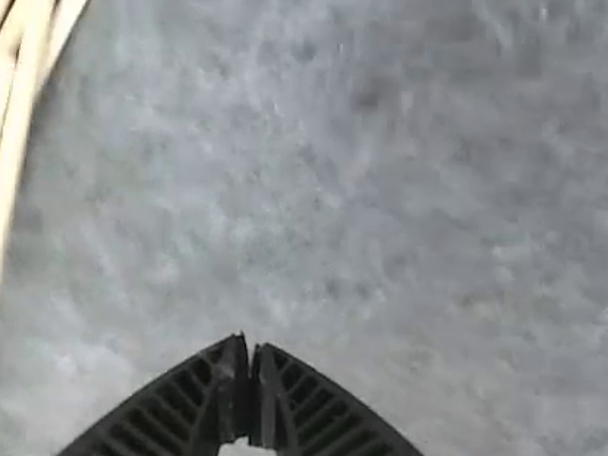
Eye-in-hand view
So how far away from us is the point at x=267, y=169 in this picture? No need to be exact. The depth is 7 in.
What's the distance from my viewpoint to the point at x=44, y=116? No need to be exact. That's 7 in.
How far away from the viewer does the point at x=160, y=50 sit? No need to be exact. Approximately 7 in.
